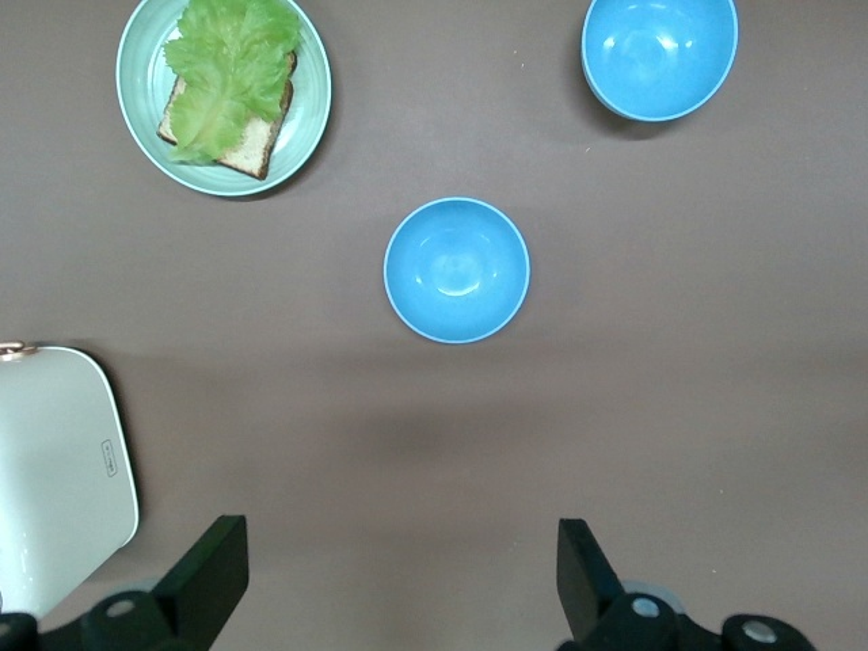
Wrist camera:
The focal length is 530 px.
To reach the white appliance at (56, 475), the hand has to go left.
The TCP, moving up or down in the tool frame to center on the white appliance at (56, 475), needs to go 89 mm down.
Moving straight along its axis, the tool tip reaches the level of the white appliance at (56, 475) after 285 mm.
